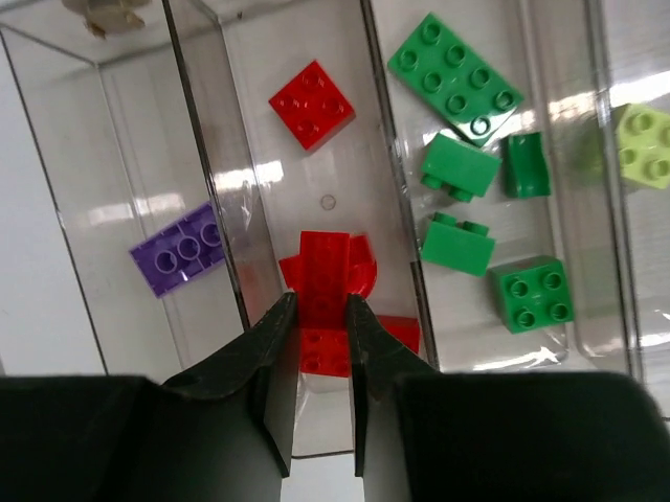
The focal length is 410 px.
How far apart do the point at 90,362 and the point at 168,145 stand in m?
0.153

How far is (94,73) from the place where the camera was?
0.768 ft

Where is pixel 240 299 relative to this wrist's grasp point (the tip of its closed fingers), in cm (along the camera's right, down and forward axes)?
(-3.8, 0.3, 3.2)

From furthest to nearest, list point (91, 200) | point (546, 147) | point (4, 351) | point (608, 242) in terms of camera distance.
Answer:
point (4, 351)
point (91, 200)
point (546, 147)
point (608, 242)

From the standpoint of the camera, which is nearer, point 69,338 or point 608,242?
point 608,242

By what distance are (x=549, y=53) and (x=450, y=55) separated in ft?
0.166

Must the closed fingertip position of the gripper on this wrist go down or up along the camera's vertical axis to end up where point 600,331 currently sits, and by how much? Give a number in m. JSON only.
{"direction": "down", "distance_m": 0.020}

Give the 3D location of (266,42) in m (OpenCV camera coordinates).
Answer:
(-0.039, -0.116, 0.219)

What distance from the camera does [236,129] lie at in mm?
220

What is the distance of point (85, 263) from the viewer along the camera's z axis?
0.257 metres

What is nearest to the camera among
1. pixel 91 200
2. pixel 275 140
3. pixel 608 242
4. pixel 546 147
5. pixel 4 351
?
pixel 608 242

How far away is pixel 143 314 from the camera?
0.841ft

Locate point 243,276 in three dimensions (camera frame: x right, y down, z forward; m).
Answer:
(-0.043, 0.009, 0.188)

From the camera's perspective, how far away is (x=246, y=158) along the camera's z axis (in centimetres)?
22.5

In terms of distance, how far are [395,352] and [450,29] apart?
186 millimetres

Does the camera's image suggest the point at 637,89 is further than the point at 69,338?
No

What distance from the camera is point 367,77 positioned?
0.706 ft

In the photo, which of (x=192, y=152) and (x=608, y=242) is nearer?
(x=608, y=242)

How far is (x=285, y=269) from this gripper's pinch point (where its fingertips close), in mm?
56

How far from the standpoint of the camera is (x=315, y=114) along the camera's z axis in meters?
0.202

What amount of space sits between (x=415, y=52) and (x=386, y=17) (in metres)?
0.030

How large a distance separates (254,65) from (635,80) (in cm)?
19.4

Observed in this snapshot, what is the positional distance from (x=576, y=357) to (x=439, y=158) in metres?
0.139

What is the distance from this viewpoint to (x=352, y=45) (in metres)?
0.214

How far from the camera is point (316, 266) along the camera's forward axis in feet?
0.453

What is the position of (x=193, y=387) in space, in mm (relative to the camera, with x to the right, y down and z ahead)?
(-24, 22, 69)

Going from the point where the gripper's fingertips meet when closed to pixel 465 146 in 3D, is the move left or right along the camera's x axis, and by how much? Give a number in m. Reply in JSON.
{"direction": "right", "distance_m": 0.063}
